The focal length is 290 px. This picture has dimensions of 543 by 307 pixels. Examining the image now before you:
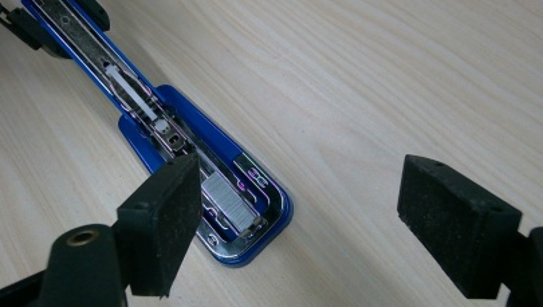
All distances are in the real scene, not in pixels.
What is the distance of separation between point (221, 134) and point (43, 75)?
0.17 m

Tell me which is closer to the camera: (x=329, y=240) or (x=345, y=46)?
(x=329, y=240)

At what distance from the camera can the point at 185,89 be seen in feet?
0.73

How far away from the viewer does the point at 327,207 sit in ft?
0.60

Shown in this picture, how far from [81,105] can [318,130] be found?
0.18 m

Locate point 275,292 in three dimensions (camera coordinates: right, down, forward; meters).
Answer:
(0.002, 0.081, 0.168)

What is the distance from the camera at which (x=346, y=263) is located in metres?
0.17

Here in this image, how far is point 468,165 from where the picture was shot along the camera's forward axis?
18.4cm

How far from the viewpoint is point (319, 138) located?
0.652 feet

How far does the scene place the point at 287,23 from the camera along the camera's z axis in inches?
9.29

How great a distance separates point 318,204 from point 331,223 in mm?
14

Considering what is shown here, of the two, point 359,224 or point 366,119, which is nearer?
point 359,224

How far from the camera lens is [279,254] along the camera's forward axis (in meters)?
0.17

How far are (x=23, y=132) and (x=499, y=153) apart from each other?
13.27 inches

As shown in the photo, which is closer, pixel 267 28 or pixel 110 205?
pixel 110 205

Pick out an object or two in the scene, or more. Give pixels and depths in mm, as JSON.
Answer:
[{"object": "stapler", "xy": [221, 187], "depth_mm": 157}]

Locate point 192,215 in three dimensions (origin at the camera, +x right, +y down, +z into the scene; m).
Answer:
(-0.024, 0.019, 0.090)

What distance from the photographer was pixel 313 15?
0.777ft
